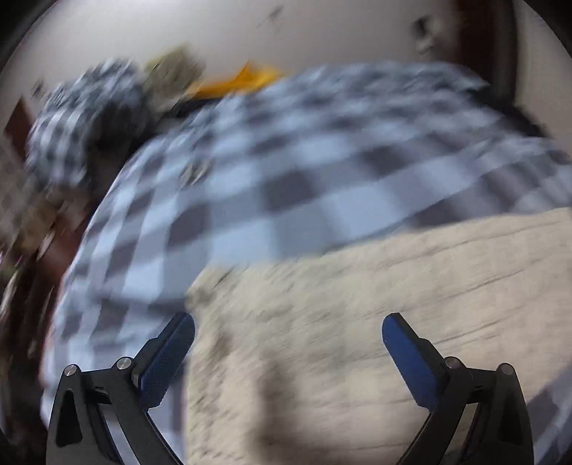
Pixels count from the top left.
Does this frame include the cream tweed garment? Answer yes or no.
Yes

